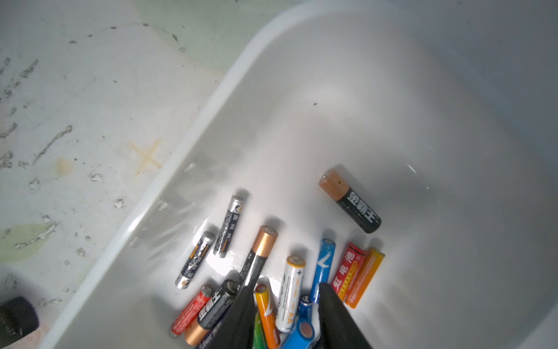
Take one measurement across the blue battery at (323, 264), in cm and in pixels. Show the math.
True size ≈ 4.6 cm
Opposite edges: (315, 303), (329, 239)
Size in pixels = √((329 - 315)² + (303 - 239)²) = 66 px
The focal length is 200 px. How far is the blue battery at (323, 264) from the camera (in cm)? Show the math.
Distance = focal length · true size / size in pixels = 200 · 4.6 / 66 = 13.9 cm
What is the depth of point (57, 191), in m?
0.15
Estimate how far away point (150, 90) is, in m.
0.14
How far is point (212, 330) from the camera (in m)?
0.07
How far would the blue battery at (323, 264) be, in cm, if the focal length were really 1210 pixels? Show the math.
Distance = focal length · true size / size in pixels = 1210 · 4.6 / 66 = 84.3 cm
